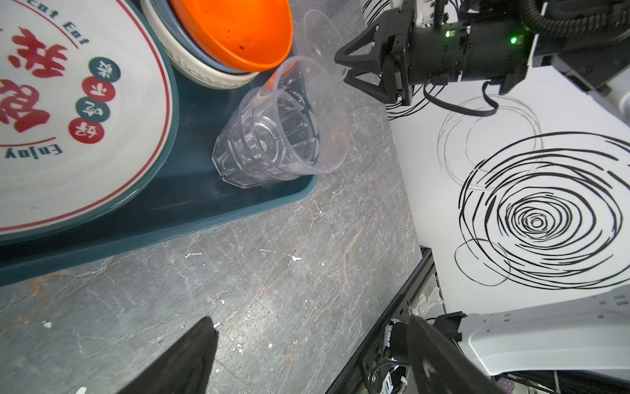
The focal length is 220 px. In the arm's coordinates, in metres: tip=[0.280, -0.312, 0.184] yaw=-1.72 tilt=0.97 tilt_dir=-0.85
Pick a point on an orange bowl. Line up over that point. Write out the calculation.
Orange bowl: at (241, 30)
Where the gripper would land: (189, 285)
Gap right in the picture ≈ 0.006 m
Gap up in the picture ≈ 0.237 m
Picture right, in the arm's axes = (cos(yaw), sin(yaw)) = (cos(-1.72), sin(-1.72)) = (-0.149, -0.989)
Picture up, in the arm's axes = (-sin(yaw), cos(yaw)) = (0.989, -0.149)
Move = gap right × picture right + gap up × picture up = 0.006 × (-0.149, -0.989) + 0.237 × (0.989, -0.149) = (0.233, -0.041) m
New position = tip + move = (0.280, -0.312) + (0.233, -0.041) = (0.513, -0.353) m
Length of the move = √(0.233² + (-0.041)²) = 0.237 m
Lined up before the move (within 0.02 m)? 0.237 ≥ 0.02, so no
